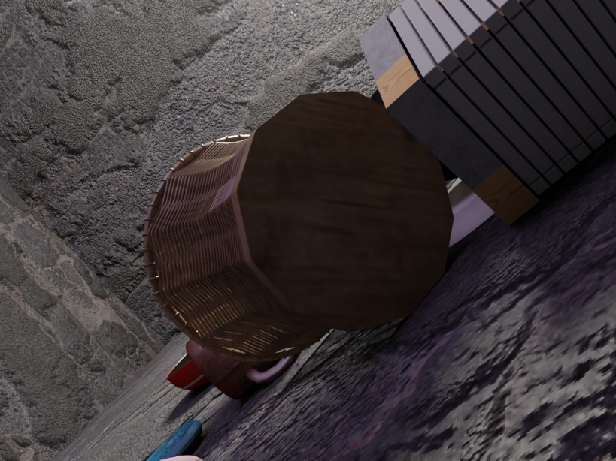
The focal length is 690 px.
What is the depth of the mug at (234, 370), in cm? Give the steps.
Edges: (185, 346), (293, 362)
True span: about 12.0 cm
Apparent span = sqrt((293 - 185)^2 + (362 - 346)^2) = 109 px
Depth = focal length * true span / apparent span = 690 * 12.0 / 109 = 76.0 cm
